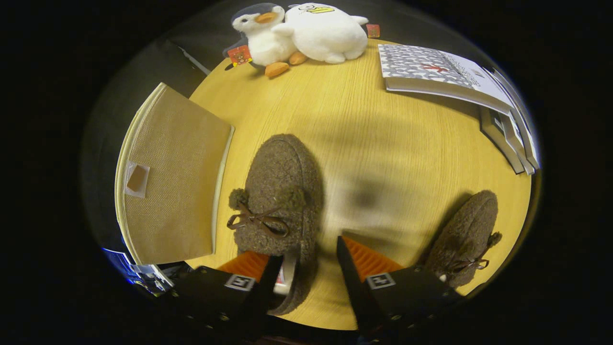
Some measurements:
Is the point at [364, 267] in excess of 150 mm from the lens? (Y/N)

N

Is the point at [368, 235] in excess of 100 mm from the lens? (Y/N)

Y

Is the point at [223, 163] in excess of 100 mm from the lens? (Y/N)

Y

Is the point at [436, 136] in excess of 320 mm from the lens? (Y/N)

N

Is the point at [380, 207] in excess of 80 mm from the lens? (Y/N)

Y

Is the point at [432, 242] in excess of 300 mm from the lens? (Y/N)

N

